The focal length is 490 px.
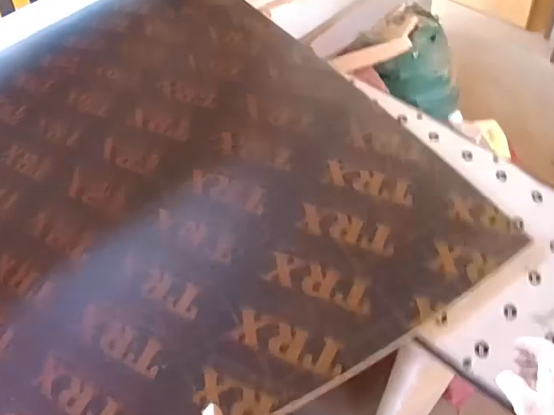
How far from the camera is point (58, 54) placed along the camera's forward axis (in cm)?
123.2

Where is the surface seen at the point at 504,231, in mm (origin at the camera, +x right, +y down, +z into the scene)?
(363, 45, 724)

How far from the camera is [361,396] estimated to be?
1359mm

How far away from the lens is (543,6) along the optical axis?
270.3 cm

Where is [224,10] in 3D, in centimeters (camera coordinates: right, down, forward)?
(-14.6, -54.5, 127.5)

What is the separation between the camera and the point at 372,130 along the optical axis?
0.896 meters

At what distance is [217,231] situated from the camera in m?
0.785

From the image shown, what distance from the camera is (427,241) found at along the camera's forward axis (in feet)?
2.377

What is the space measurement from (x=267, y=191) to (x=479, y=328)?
0.410 meters

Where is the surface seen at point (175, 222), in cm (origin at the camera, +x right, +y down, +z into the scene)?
(-16.8, 2.7, 80.4)

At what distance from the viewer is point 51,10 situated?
131.4cm

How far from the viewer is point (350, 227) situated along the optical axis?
2.496ft

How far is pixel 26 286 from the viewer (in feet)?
2.376
